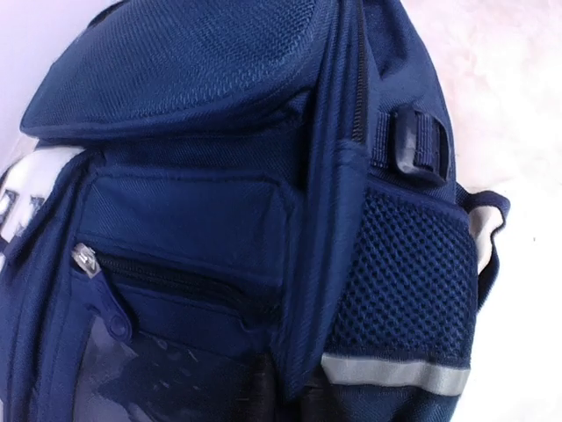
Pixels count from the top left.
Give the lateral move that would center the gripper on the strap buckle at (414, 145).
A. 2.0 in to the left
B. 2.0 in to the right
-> B
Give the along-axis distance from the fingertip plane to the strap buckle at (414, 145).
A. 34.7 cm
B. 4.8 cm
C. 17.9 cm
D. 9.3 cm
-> B
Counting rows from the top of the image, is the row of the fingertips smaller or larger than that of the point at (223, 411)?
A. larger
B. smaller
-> B
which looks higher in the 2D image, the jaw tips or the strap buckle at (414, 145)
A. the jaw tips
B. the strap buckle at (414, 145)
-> B
